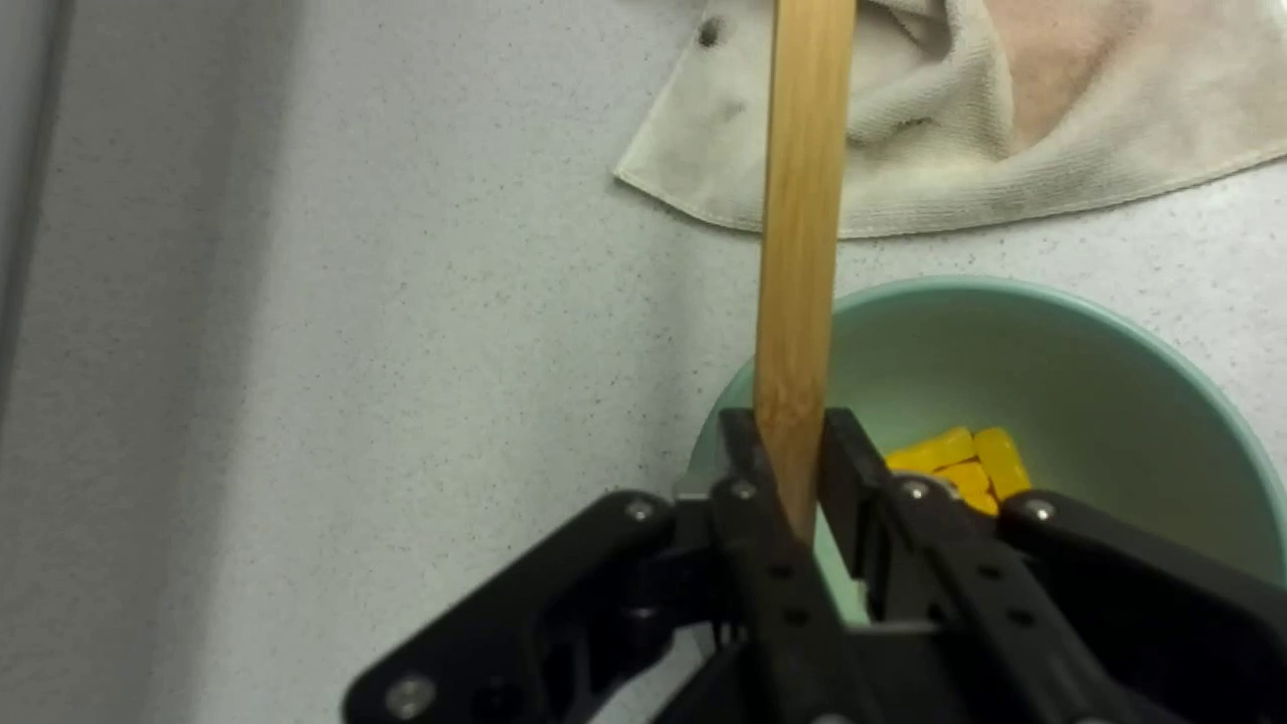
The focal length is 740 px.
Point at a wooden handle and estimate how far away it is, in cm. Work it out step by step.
Location: (806, 340)
Edge pixels: (761, 268), (833, 272)
Size in the image = √((833 - 761)² + (272 - 268)²) = 72 px
Real size ≈ 1.5 cm
Depth = focal length × real size / size in the image = 740 × 1.5 / 72 = 15.4 cm
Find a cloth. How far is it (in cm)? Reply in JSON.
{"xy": [1043, 107], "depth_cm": 29.8}
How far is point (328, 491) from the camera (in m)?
0.41
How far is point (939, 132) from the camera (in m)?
0.30
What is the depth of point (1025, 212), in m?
0.29
